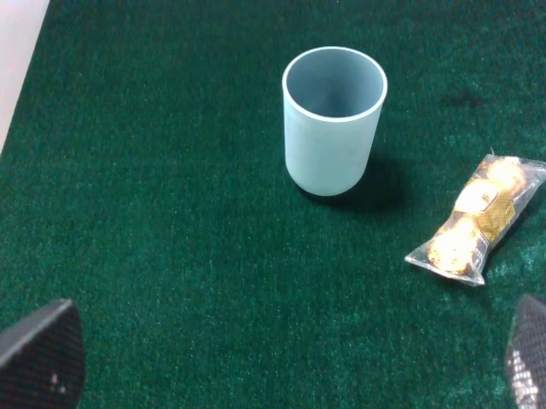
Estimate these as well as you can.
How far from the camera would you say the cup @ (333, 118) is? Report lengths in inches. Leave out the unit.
13.4

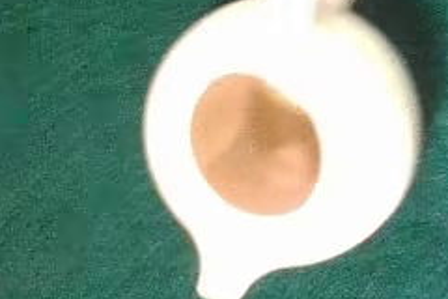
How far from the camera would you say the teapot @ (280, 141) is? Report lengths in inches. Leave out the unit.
14.3

